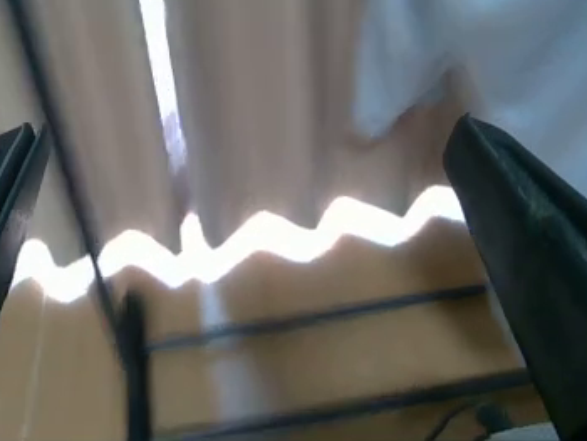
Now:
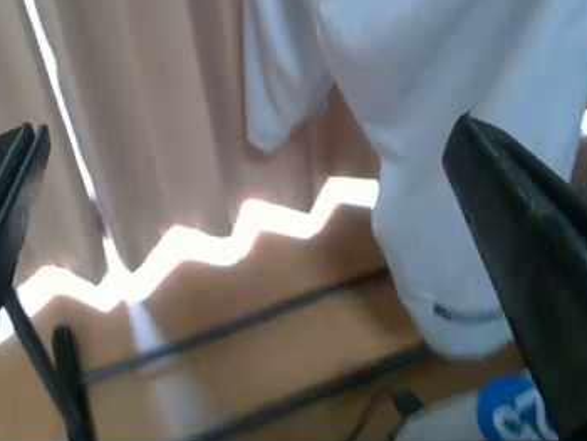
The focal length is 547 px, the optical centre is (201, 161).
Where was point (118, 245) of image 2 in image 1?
[202, 220]
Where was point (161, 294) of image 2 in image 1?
[233, 278]
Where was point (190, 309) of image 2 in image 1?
[263, 296]
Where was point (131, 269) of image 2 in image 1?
[212, 246]
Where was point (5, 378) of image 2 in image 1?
[73, 334]
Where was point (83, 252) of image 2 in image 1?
[162, 224]
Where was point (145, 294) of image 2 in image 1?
[217, 275]
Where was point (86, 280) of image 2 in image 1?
[167, 249]
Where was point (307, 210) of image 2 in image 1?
[401, 213]
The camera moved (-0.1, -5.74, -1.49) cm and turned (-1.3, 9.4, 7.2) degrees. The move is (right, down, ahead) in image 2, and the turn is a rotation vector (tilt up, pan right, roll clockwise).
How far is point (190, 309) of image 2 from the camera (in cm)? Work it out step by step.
Match in image 1: (263, 296)
Lens distortion: small
Corrected for the turn = (263, 296) rotated by (1.3, -9.4, -7.2) degrees = (189, 279)
Parallax in y = 279 − 309 = -30 px
Pixels from centre = 279 − 161 = 118 px
Depth = (focal length × move down − pixels from centre × move ahead) ÷ parallax = (547 × (-5.74) − 118 × (-1.49)) ÷ (-30) = (-3139.78 − (-175.82)) ÷ (-30) = -2963.96 ÷ (-30) = 98.8 cm
